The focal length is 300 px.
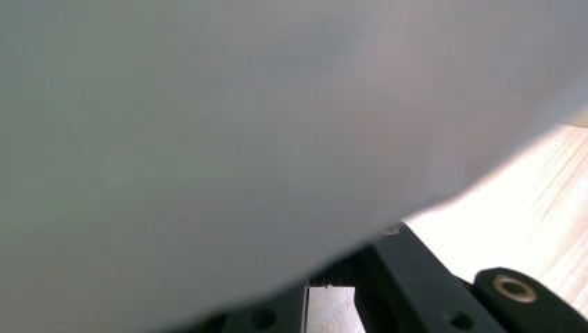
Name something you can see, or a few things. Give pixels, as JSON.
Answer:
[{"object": "white bin bag", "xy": [243, 139]}]

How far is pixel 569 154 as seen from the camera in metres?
0.169

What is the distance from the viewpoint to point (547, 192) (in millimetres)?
151

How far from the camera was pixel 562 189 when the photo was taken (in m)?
0.154

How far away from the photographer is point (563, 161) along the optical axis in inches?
6.51

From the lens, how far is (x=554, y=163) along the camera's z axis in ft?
0.535
